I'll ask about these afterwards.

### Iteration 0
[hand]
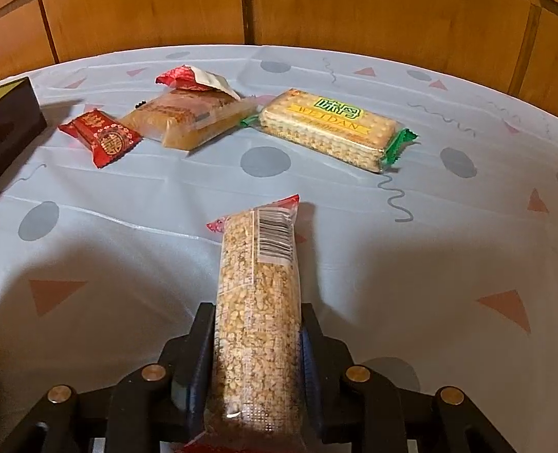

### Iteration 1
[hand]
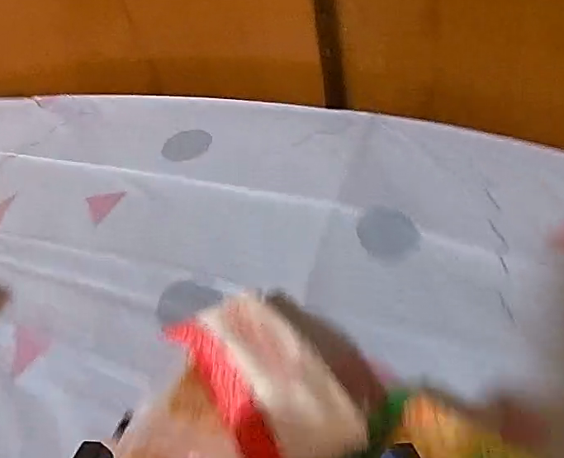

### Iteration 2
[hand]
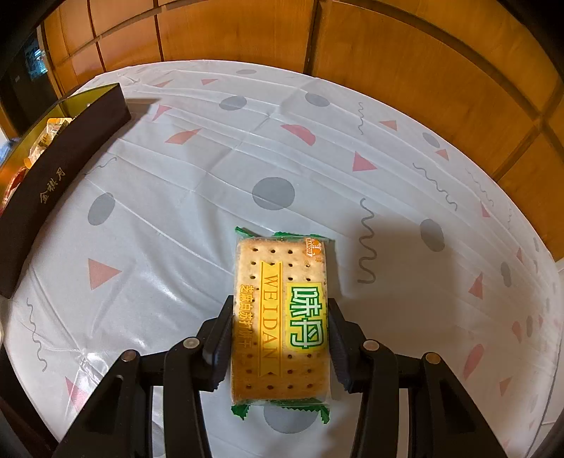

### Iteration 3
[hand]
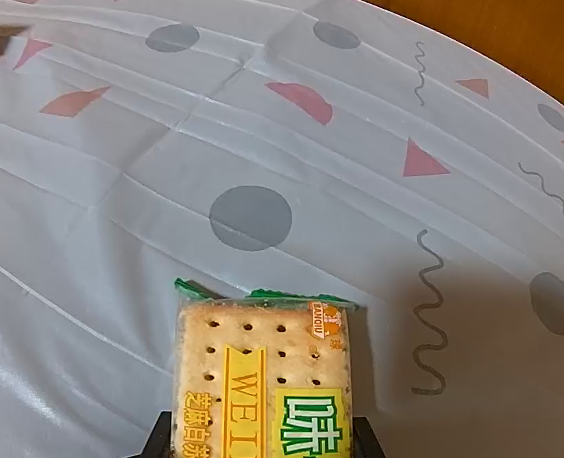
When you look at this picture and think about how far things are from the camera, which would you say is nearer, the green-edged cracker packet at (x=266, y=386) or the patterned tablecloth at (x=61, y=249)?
The green-edged cracker packet
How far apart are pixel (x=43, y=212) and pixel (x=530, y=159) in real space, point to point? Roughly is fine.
~0.25 meters
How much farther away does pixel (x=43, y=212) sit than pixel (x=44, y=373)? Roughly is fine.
~0.03 meters
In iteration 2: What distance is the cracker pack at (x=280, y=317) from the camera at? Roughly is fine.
~0.10 meters
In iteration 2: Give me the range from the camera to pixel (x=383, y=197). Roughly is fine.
~0.16 meters
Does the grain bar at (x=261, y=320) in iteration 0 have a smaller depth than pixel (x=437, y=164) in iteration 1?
Yep
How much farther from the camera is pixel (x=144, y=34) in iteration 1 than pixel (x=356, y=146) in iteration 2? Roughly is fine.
0.16 meters
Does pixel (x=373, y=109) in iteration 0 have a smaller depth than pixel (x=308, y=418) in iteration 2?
Nope
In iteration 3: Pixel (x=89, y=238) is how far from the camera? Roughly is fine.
~0.14 meters
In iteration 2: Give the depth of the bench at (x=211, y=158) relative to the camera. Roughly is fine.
~0.16 meters
